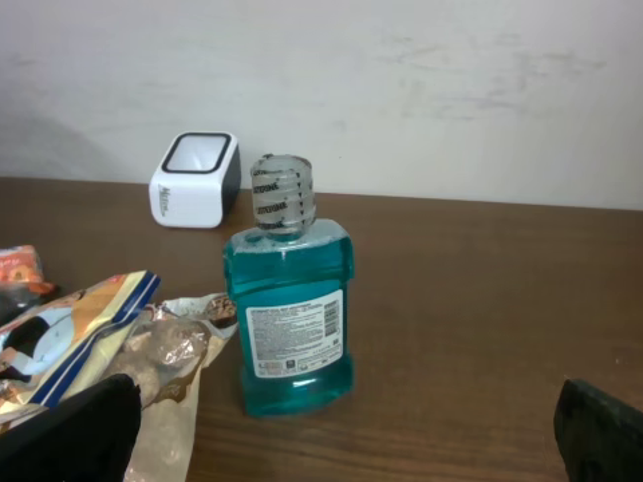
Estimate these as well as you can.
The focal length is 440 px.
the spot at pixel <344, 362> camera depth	0.29 metres
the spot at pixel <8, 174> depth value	0.73 metres
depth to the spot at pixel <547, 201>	0.59 metres
